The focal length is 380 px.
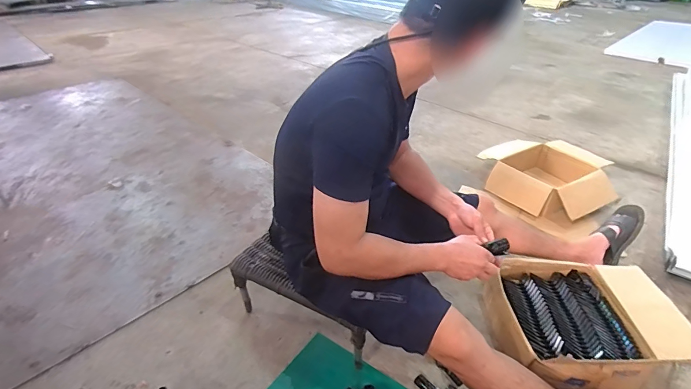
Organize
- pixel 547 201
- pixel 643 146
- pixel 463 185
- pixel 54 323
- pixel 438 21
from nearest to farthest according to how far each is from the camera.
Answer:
pixel 438 21 < pixel 54 323 < pixel 547 201 < pixel 463 185 < pixel 643 146

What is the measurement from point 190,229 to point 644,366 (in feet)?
4.61

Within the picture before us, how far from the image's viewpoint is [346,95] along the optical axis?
27.16 inches

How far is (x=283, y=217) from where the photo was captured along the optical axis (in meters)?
0.95

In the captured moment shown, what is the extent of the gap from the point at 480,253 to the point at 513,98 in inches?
76.07

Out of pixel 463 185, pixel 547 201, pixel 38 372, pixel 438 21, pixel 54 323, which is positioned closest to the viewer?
pixel 438 21

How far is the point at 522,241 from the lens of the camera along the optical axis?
1.17m

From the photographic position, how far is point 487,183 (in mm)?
1634

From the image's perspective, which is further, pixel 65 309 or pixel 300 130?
pixel 65 309

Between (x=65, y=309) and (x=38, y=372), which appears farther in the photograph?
(x=65, y=309)

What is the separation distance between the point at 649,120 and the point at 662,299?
1778 mm

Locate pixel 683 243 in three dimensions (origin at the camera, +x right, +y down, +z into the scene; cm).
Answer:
(102.9, 15.1, 115.3)

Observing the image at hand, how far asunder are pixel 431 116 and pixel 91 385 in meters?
1.87

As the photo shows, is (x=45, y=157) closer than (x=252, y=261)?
No

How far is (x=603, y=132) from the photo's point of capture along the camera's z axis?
2175 millimetres

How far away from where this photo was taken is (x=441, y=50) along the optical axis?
70.9 centimetres

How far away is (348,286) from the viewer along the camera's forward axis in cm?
81.6

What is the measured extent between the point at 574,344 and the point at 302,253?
0.71 meters

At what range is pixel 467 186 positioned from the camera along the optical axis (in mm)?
1719

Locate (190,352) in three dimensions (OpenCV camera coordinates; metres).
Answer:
(-0.413, 0.421, 1.012)

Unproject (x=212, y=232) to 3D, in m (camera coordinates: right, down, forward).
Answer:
(-0.497, 0.143, 1.412)

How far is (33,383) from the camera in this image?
929 millimetres

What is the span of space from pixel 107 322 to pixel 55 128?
152.8 cm
